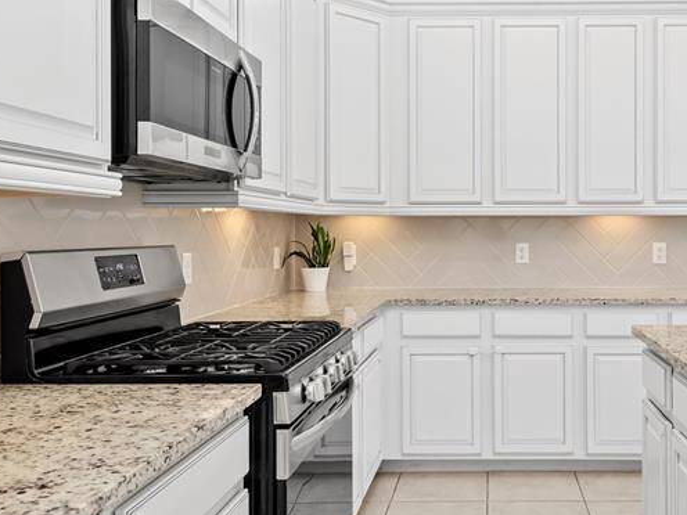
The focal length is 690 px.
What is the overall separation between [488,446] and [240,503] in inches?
86.2

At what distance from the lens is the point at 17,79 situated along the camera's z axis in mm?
1355

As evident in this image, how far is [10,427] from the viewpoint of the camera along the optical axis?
137 cm

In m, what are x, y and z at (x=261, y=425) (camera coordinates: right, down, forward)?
(-0.18, 0.39, 1.70)

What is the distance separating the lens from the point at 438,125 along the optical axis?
3726mm

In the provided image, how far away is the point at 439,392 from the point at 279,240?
46.7 inches

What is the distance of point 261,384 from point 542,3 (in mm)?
2794

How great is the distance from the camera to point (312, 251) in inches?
155

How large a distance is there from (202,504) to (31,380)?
1.95 feet

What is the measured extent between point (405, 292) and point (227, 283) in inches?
43.8

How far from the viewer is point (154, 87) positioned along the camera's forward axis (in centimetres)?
173

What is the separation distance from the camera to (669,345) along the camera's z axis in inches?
72.9

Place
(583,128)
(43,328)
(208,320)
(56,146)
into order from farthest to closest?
1. (583,128)
2. (208,320)
3. (43,328)
4. (56,146)

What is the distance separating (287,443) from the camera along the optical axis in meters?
1.74

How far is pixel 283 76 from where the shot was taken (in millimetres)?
2898

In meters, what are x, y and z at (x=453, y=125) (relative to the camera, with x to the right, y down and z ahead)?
(0.61, -0.73, 3.71)

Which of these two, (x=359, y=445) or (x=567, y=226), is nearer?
(x=359, y=445)

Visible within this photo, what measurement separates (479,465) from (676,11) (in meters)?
2.66

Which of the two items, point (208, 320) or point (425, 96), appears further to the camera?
point (425, 96)

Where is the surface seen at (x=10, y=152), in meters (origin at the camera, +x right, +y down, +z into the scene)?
(-0.57, -0.19, 1.36)

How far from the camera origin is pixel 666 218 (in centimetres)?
373

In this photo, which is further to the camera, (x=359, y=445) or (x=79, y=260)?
(x=359, y=445)

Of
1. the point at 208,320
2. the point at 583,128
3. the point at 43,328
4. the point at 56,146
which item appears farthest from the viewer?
the point at 583,128
